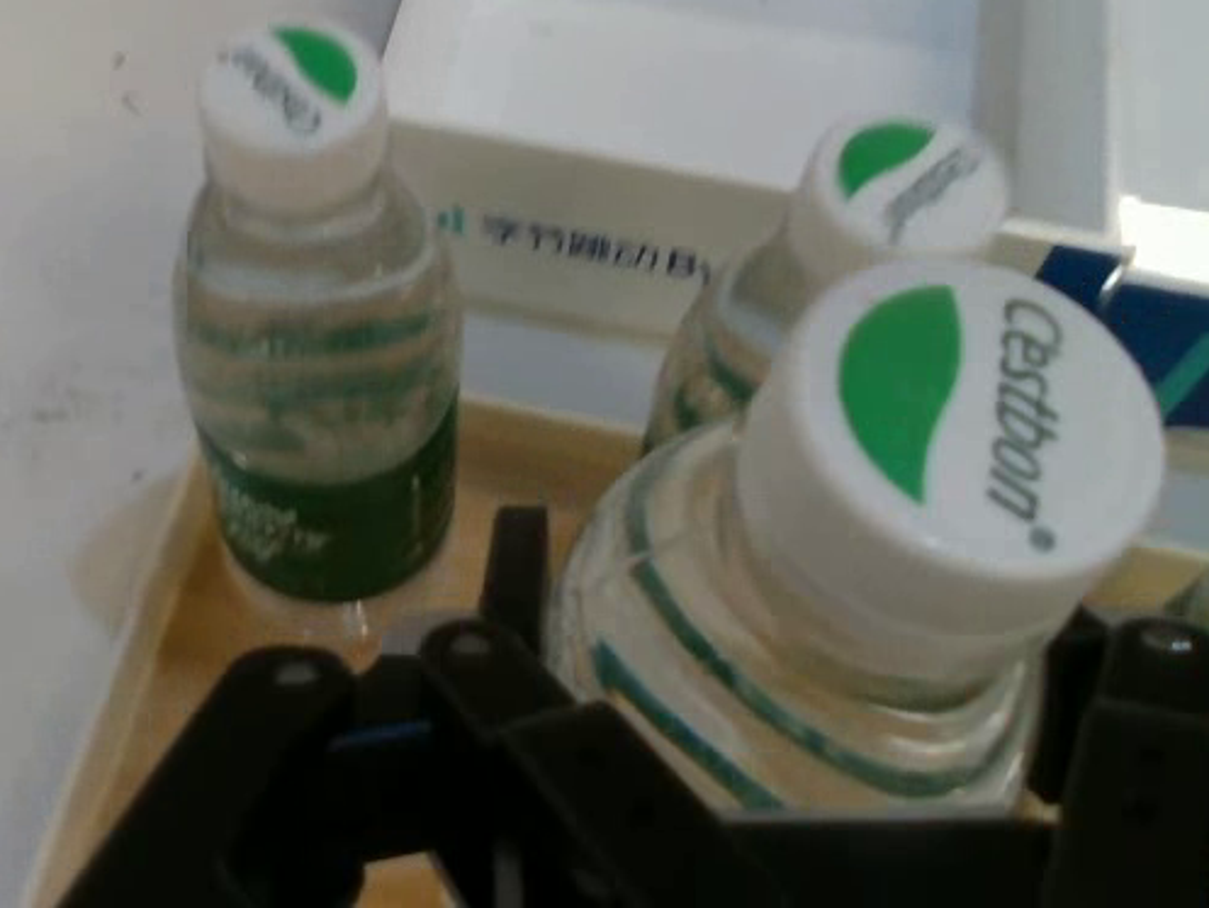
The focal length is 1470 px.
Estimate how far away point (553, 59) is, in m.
0.513
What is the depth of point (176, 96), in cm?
50.6
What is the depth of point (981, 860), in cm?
11.0
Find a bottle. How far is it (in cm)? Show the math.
Location: (317, 300)
Edge pixels: (176, 331), (458, 331)
Apparent span = 458 − 176 = 282 px
Actual span ≈ 5.8 cm
Depth = focal length × actual span ÷ apparent span = 1470 × 5.8 ÷ 282 = 30.2 cm
